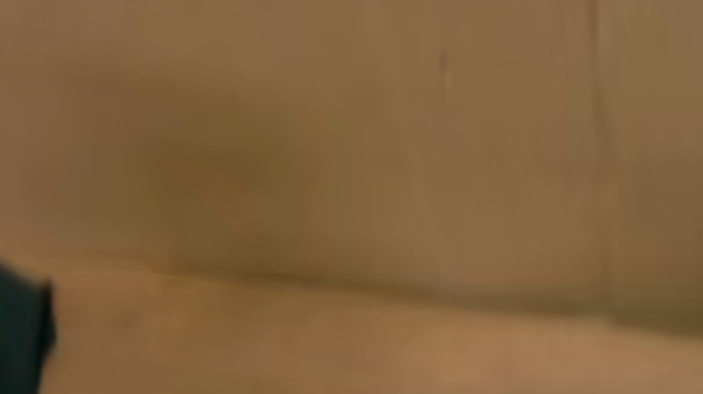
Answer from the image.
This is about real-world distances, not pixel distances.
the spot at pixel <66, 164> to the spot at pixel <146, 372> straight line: 20.2 cm
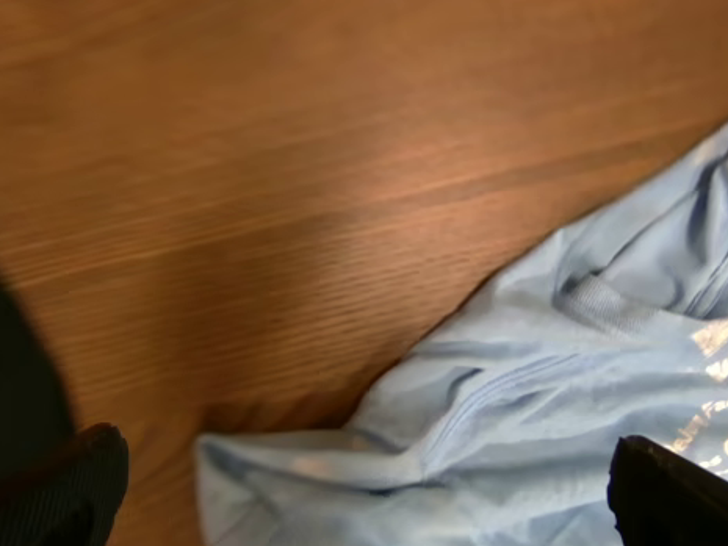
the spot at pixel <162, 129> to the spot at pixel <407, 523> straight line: 26.0 cm
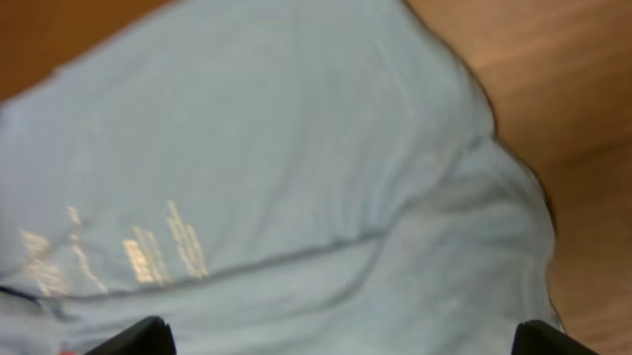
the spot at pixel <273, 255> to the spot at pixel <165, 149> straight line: 12.0 cm
